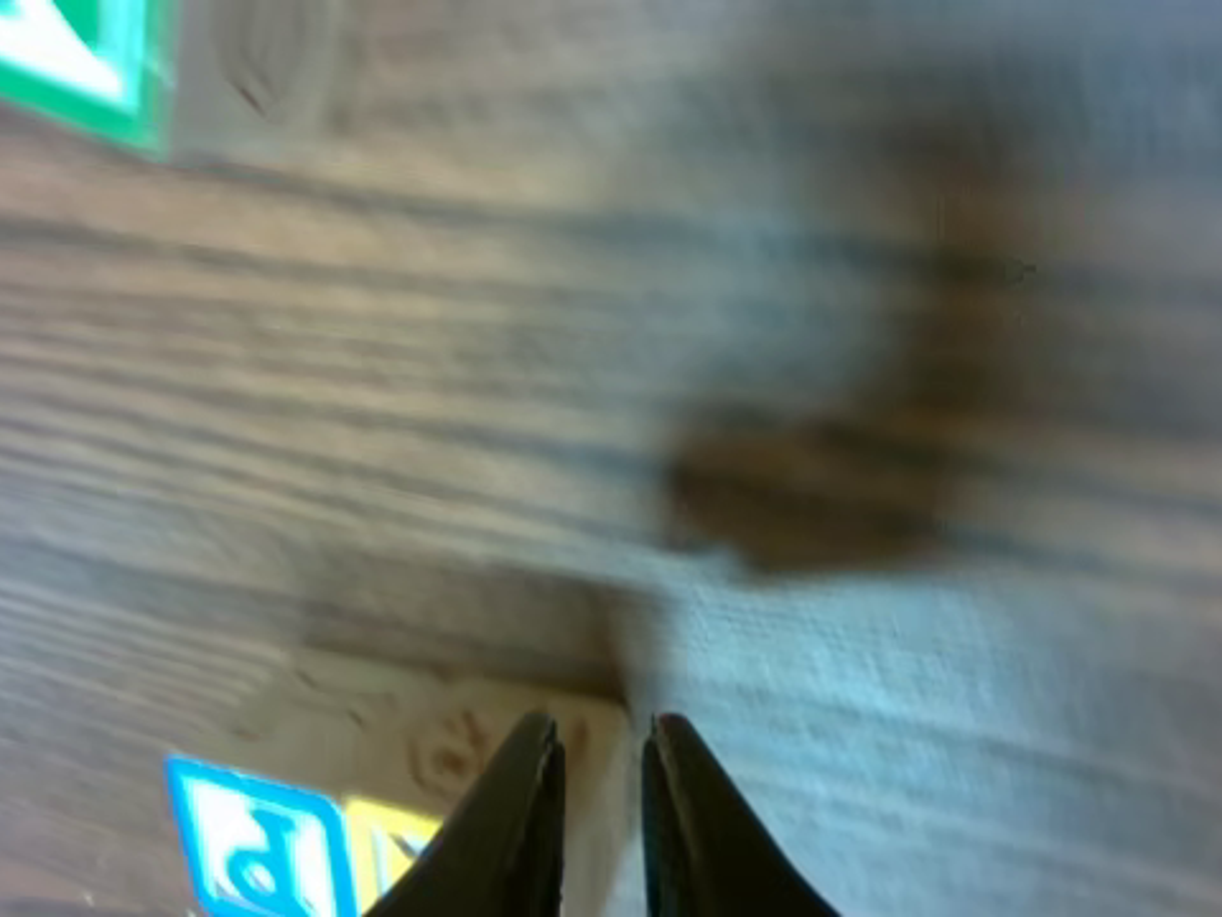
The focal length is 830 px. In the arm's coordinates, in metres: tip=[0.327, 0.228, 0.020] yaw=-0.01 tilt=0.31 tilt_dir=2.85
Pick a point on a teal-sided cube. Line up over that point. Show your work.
Teal-sided cube: at (189, 77)
Going straight down, the gripper lands at: (653, 637)
Offset right in the image ≈ -0.068 m
Offset up in the image ≈ 0.075 m
Image right, in the arm's axes = (cos(yaw), sin(yaw)) = (cos(-0.01), sin(-0.01)) = (1.000, -0.010)
Image up, in the arm's axes = (-sin(yaw), cos(yaw)) = (0.010, 1.000)
Move = offset right × image right + offset up × image up = -0.068 × (1.000, -0.010) + 0.075 × (0.010, 1.000) = (-0.067, 0.076) m
Target = tip + move = (0.327, 0.228) + (-0.067, 0.076) = (0.260, 0.304) m
Distance to move = √((-0.067)² + 0.076²) = 0.101 m
Lined up already (within 0.02 m)? 0.101 ≥ 0.02, so no
